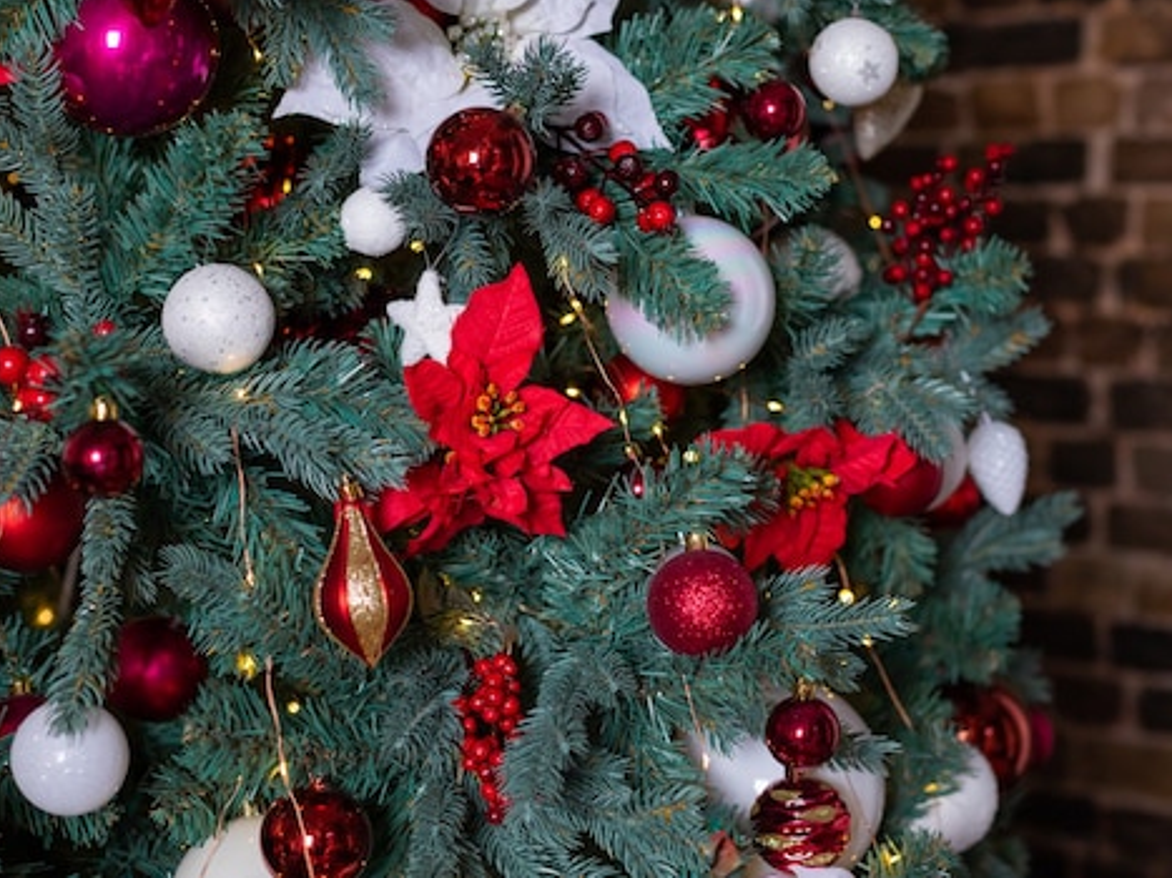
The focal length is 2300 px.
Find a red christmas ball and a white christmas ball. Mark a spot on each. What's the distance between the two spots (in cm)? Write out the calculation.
Red christmas ball: at (28, 528), depth ≈ 138.1 cm
White christmas ball: at (766, 768), depth ≈ 151.9 cm
Offset across the image ≈ 47.8 cm
Depth offset = 151.9 − 138.1 = 13.8 cm
Total distance = √(offset across the image² + depth offset²) = √(47.8² + 13.8²) = 49.8 cm
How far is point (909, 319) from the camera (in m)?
1.69
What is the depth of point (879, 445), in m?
1.58
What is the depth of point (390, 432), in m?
1.39
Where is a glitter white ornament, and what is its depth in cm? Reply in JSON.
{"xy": [719, 342], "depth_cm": 147.9}
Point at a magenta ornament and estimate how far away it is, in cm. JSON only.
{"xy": [136, 63], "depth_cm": 135.8}
